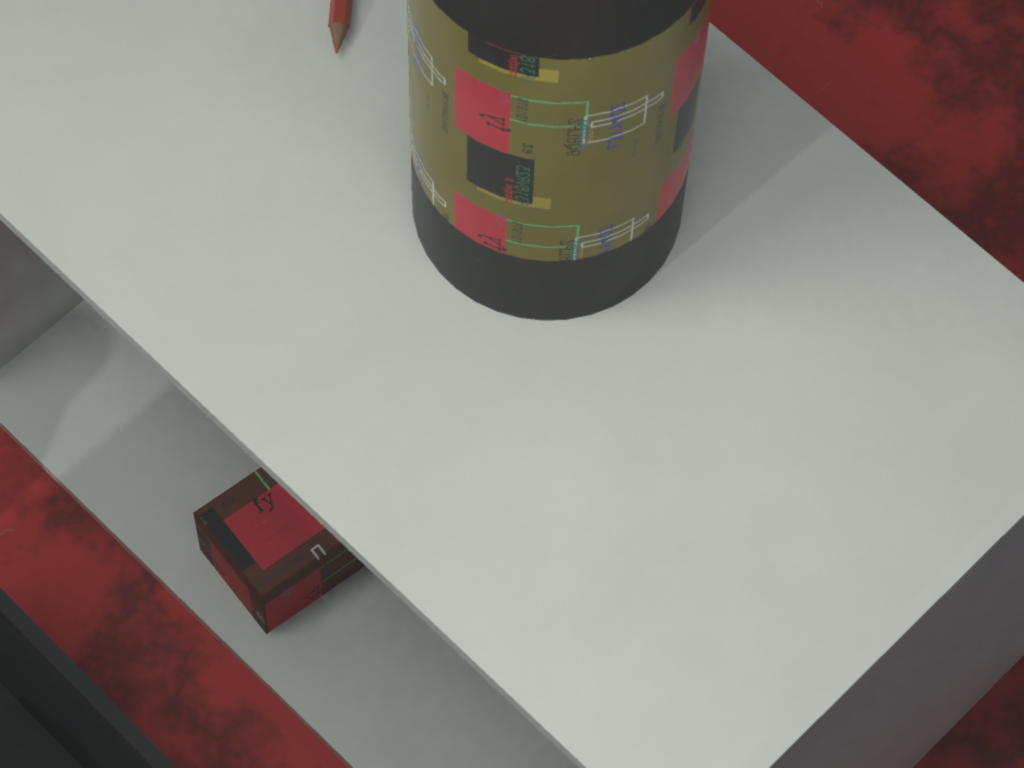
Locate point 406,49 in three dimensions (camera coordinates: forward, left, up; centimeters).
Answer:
(100.4, 3.5, 11.1)

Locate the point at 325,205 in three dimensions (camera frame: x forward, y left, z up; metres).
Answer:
(0.977, 0.060, 0.058)

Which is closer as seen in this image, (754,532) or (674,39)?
(674,39)

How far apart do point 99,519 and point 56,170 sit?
230 millimetres

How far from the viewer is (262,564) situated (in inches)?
44.36

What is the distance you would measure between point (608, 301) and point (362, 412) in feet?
0.283

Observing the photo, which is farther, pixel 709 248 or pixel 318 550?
pixel 318 550

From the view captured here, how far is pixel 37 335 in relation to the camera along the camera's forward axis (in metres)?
1.207

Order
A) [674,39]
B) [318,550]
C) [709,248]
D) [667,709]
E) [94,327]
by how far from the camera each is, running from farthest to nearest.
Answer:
[94,327], [318,550], [709,248], [667,709], [674,39]

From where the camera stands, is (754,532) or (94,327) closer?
(754,532)

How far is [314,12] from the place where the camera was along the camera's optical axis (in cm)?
100.9

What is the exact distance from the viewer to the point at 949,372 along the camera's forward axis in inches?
37.58

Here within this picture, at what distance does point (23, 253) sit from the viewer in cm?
115.0

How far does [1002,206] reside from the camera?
49.22 inches

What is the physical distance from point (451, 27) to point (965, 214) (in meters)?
0.467

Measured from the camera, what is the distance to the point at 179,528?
3.850ft

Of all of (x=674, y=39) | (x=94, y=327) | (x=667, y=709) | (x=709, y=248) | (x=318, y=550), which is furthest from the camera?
(x=94, y=327)

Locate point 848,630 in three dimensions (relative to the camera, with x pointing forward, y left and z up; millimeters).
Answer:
(915, -102, -75)

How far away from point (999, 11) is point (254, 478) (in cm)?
39.3

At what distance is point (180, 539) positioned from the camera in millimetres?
1171

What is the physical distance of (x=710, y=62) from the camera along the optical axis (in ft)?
3.292

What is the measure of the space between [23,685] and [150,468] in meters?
0.115

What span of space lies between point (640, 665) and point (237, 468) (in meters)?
0.317
